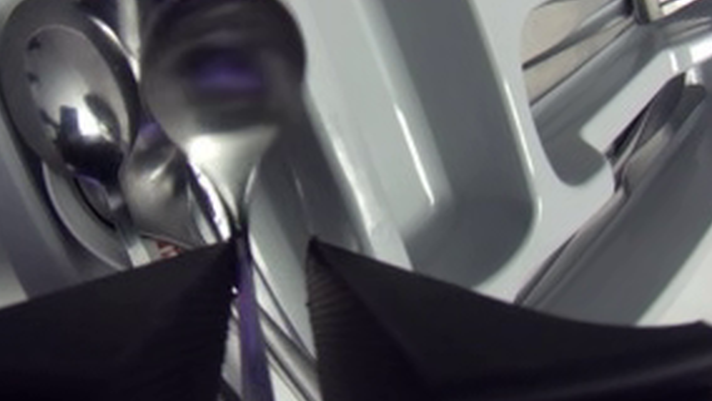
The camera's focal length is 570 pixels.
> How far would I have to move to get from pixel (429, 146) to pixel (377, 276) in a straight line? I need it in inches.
3.7 inches
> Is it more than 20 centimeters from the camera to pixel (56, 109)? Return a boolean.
false
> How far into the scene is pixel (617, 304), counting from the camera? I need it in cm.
19.7 centimeters
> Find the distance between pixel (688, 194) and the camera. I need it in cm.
23.7 centimeters
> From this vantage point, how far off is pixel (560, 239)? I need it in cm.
15.7 centimeters
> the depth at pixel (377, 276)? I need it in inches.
3.1 inches
